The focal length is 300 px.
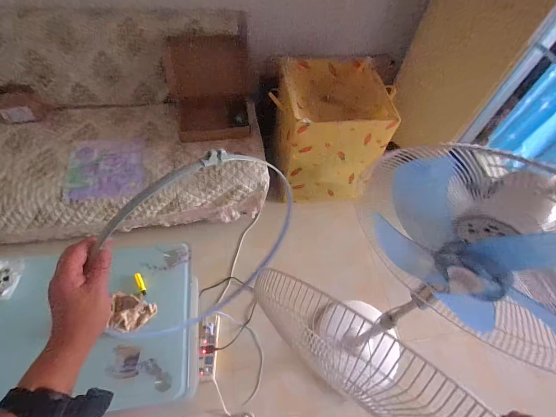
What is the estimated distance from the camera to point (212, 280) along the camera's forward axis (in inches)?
61.38

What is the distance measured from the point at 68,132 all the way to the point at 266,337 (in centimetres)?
141.6

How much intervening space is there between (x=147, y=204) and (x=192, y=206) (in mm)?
211

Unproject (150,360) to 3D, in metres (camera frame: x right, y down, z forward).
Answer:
(-0.404, 0.482, 0.952)

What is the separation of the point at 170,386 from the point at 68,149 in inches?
48.51

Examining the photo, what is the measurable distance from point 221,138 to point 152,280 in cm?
80.7

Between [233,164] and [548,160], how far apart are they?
148.2 cm

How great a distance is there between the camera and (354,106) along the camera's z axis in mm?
1485

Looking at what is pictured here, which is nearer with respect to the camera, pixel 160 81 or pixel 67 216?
pixel 67 216

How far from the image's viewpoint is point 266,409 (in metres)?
1.292

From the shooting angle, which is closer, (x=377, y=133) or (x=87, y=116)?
(x=377, y=133)

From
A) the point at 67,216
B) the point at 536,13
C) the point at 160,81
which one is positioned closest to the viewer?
the point at 536,13

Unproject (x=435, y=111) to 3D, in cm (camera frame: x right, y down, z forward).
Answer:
(85.6, -52.7, 163.7)

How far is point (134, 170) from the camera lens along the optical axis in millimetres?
1471

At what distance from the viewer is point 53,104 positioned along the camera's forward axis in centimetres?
161.4

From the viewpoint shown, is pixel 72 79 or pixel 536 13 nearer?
pixel 536 13

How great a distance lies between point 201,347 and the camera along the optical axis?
1323mm

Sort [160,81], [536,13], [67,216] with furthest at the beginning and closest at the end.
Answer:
[160,81]
[67,216]
[536,13]

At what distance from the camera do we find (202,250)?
1.608 meters

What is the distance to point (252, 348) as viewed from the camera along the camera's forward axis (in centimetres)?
138.6

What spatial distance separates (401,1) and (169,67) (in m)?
1.199

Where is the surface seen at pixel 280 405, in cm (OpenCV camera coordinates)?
(1.1, 86.5, 132.0)

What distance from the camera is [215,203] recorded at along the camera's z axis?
1.562 metres
